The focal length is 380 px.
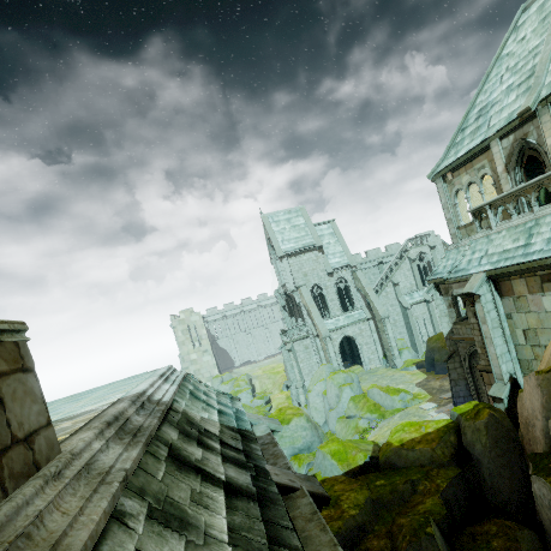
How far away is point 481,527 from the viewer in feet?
29.8

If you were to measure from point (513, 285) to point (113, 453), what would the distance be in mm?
14406

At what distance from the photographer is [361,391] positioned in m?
33.2

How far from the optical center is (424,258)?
51.0 meters

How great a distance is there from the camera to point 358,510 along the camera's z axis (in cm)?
942

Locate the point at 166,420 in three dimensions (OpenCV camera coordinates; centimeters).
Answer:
(-134, 183, 482)

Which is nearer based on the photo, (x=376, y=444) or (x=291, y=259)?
(x=376, y=444)

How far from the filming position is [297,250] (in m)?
44.5

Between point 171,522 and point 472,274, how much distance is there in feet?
49.7

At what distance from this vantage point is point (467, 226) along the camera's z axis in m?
19.6

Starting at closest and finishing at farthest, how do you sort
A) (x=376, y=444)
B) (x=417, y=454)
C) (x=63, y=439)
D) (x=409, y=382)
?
(x=63, y=439), (x=417, y=454), (x=376, y=444), (x=409, y=382)

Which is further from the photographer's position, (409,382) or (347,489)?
(409,382)

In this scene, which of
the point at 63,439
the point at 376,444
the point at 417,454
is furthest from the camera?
the point at 376,444

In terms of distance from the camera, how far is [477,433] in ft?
34.4

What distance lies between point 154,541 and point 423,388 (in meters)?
31.9

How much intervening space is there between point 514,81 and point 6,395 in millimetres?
21108

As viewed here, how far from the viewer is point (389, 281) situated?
153 feet

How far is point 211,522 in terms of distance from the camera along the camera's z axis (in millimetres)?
2978

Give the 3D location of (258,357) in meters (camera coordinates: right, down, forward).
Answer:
(-3.08, 16.89, 77.76)

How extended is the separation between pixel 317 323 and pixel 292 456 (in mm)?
25308

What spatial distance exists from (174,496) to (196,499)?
0.27 metres

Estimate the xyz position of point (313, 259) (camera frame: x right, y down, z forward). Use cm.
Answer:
(471, -166, 4506)

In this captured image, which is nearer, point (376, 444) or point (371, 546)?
point (371, 546)
